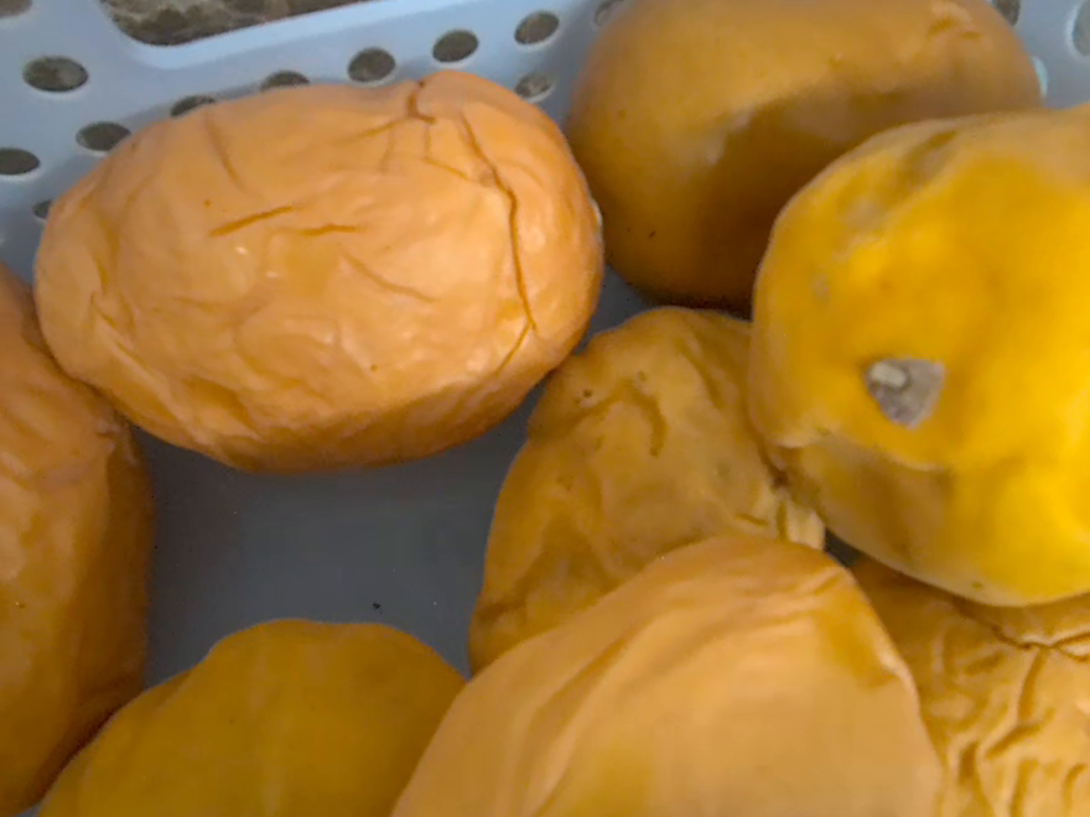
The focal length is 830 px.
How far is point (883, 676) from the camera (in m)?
0.083
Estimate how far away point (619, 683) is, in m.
0.075
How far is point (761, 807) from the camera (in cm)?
7.3
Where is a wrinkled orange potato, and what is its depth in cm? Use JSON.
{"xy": [321, 269], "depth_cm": 11.6}
